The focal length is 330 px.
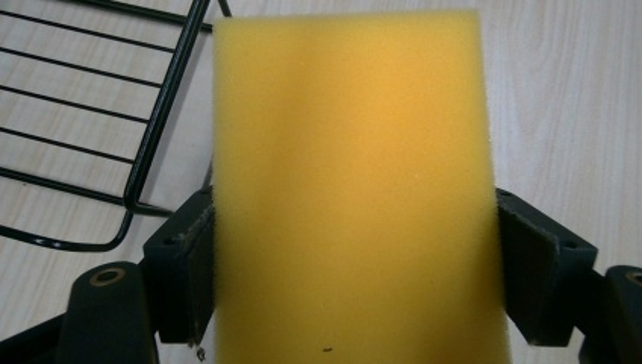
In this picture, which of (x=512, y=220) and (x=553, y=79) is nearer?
(x=512, y=220)

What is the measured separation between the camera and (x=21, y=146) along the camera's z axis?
175mm

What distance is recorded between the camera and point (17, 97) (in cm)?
18.0

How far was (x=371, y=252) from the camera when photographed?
73mm

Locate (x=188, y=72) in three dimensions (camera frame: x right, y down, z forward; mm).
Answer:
(-74, -62, 183)

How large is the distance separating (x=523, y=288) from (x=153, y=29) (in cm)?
21.3

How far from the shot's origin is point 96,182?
0.17 meters

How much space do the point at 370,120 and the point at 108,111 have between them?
0.543 ft

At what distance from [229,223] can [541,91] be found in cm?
18.6

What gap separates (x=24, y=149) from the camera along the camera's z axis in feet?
0.57

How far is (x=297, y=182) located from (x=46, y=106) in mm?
184

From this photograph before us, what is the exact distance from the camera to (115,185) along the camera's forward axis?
0.17 metres

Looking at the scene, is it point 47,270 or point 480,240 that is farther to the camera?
point 47,270

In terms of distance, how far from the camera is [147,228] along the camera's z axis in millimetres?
165

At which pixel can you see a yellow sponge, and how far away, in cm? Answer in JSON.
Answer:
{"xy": [352, 188], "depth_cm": 7.4}

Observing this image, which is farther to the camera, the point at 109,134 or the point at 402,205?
the point at 109,134

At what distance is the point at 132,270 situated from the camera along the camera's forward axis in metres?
0.07

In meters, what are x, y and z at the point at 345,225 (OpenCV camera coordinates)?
(0.006, 0.010, 0.074)
